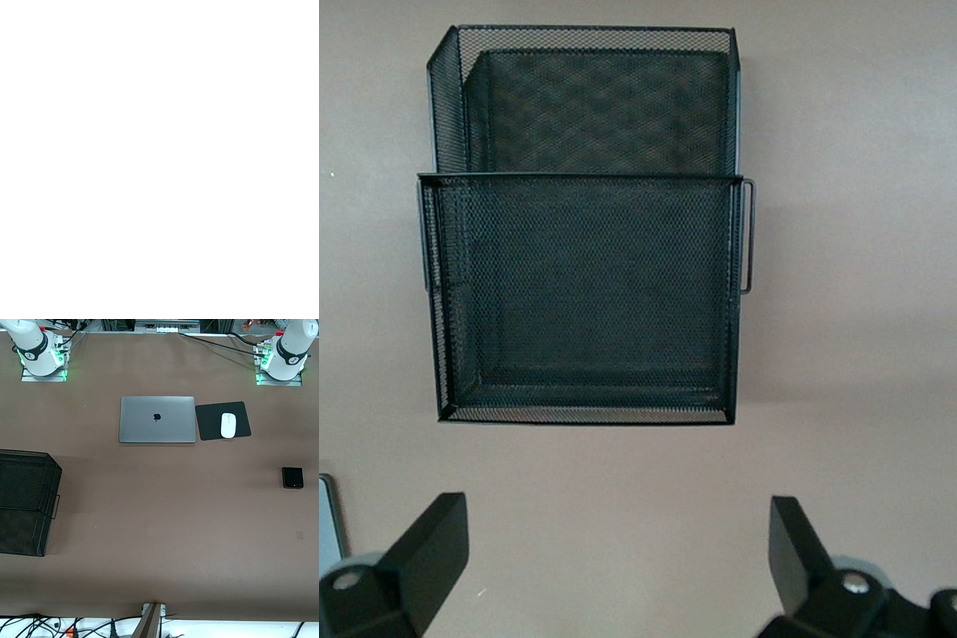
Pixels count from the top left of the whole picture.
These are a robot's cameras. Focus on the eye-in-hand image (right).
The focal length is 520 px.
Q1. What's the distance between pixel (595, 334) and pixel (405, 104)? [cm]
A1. 30.6 centimeters.

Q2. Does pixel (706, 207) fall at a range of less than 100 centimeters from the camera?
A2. Yes.

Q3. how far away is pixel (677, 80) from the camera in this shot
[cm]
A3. 51.3 centimeters.

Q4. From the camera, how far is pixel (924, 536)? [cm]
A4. 59.7 centimeters.

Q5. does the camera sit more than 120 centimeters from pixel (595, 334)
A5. No.

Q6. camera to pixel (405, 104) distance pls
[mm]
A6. 533 millimeters.

